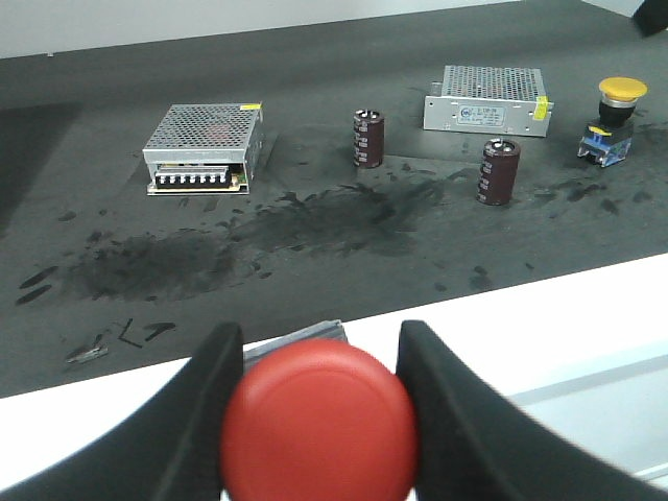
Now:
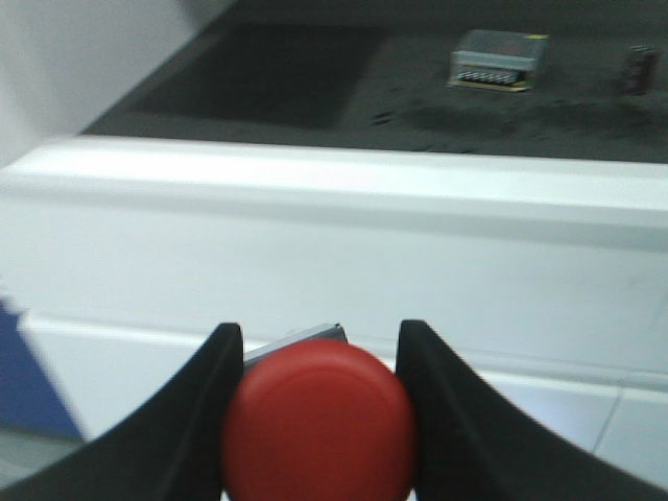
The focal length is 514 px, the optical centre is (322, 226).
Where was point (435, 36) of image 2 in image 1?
[140, 107]
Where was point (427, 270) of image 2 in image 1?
out of view
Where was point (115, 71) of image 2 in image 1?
out of view
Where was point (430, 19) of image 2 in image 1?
[136, 80]
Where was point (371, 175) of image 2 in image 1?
out of view
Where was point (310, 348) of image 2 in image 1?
moved
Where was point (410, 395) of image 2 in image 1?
on the gripper
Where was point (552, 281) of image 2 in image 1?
out of view
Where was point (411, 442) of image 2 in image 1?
on the gripper
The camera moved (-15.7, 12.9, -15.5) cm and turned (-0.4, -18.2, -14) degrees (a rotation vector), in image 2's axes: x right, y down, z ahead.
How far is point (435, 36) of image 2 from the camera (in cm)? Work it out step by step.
Same point in image 1: (140, 107)
Lens distortion: small
With the camera's turn undone = (140, 107) rotated by (0.4, 18.2, 14) degrees = (341, 90)
Shift in x = 341 - 435 = -94 px
Pixels from centre = 341 - 322 = 19 px
Depth = (focal length · move right - pixels from centre · move ahead) / shift = (514 · (-15.7) - 19 · (-15.5)) / (-94) = (-8069.8 - (-294.5)) / (-94) = -7775.3 / (-94) = 82.7 cm
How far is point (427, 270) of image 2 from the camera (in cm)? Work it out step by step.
Same point in image 1: out of view, so can't triangulate
Estimated depth ≈ 48.9 cm
